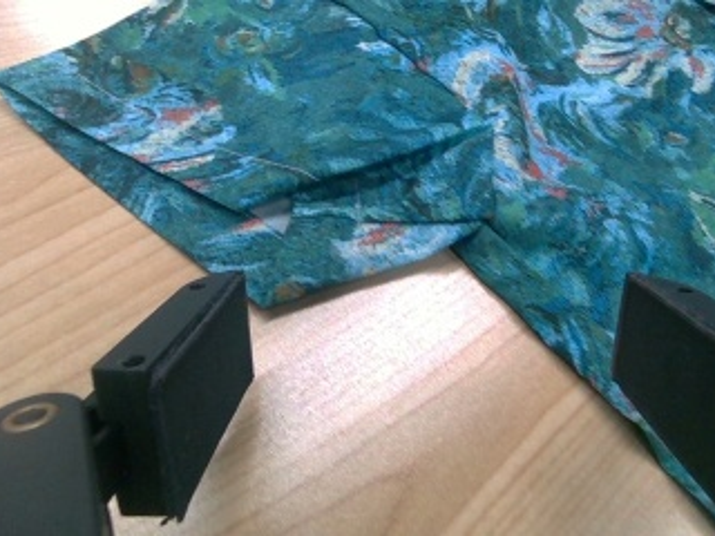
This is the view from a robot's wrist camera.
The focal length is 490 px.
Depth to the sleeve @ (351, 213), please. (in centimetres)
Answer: The camera sees the sleeve @ (351, 213) at a depth of 14 cm.
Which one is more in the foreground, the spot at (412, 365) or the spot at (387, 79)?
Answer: Between the spot at (412, 365) and the spot at (387, 79), the lens is nearest to the spot at (412, 365).
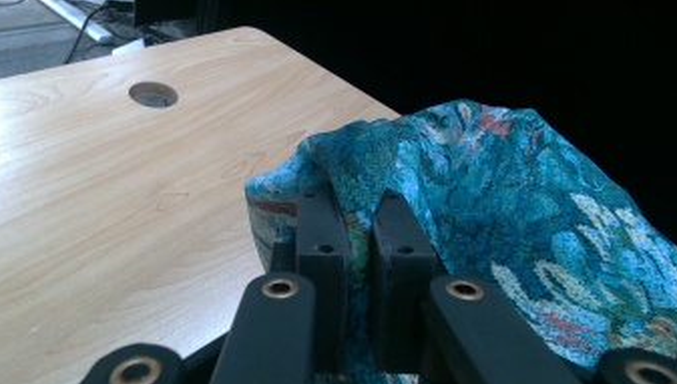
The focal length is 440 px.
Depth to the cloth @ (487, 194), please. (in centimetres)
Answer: The camera sees the cloth @ (487, 194) at a depth of 18 cm.
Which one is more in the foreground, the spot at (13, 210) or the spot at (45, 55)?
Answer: Between the spot at (13, 210) and the spot at (45, 55), the lens is nearest to the spot at (13, 210).
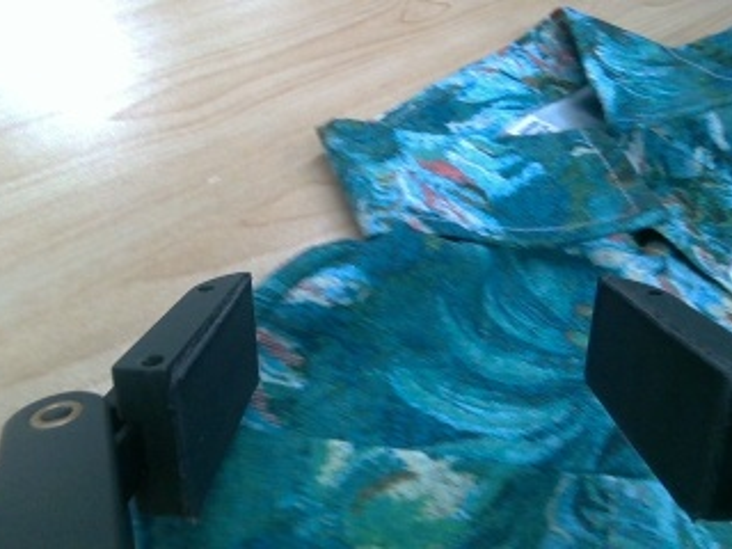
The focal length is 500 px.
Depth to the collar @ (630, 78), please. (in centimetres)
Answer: The camera sees the collar @ (630, 78) at a depth of 19 cm.
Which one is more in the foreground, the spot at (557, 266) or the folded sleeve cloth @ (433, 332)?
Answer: Between the spot at (557, 266) and the folded sleeve cloth @ (433, 332), the lens is nearest to the folded sleeve cloth @ (433, 332).
